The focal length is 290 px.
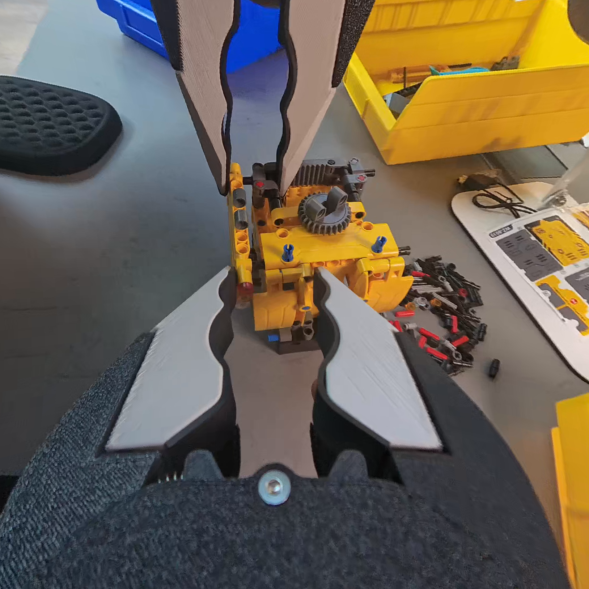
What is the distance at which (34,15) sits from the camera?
69.36 inches

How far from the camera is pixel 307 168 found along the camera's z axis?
0.19 m

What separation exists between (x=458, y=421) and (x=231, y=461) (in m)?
0.16

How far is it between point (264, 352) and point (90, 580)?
0.18 metres

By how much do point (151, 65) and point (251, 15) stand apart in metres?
0.15

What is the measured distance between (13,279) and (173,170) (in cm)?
17.6

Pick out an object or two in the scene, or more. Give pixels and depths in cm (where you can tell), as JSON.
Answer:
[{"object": "black chair armrest", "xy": [24, 124], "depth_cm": 28.2}, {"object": "printed sheet", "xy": [569, 270], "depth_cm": 29.6}, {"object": "black pin", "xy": [493, 367], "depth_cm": 24.0}, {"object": "red stud", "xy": [244, 287], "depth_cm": 14.0}, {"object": "model", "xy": [325, 248], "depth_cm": 15.6}, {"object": "blue bin", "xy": [126, 0]}]

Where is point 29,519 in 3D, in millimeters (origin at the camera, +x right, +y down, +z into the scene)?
(-46, 39, 47)

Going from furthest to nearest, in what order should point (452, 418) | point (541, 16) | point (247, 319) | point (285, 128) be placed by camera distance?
point (541, 16) > point (247, 319) > point (285, 128) > point (452, 418)

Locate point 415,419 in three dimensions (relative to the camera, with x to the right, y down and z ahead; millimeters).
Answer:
(28, 29, 69)

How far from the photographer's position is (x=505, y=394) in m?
0.23

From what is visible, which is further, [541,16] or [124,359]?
[541,16]

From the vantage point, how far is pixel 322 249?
6.11 inches

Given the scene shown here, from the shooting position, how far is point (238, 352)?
0.22 m

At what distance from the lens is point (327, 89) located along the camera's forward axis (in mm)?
146

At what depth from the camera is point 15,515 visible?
4.8 cm

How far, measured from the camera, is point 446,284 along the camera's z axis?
27.5cm

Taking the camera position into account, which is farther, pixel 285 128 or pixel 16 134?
pixel 16 134
